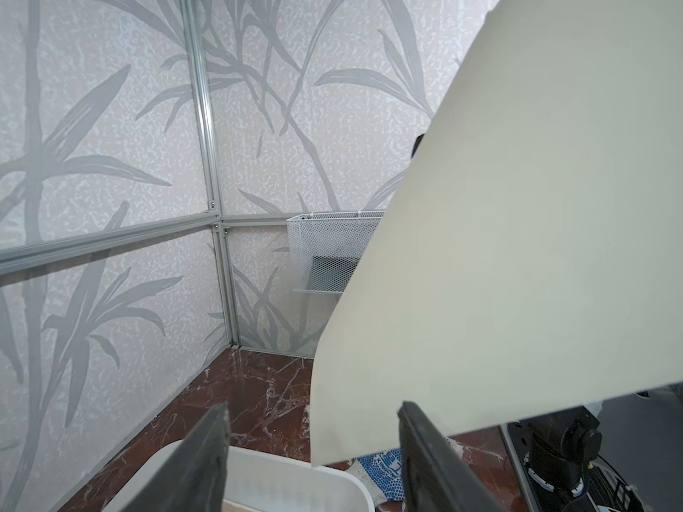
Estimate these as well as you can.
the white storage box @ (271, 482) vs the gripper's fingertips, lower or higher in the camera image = lower
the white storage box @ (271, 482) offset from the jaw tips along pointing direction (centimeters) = 18.3
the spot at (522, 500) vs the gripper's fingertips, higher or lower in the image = lower
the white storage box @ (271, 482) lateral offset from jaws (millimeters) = 65 left
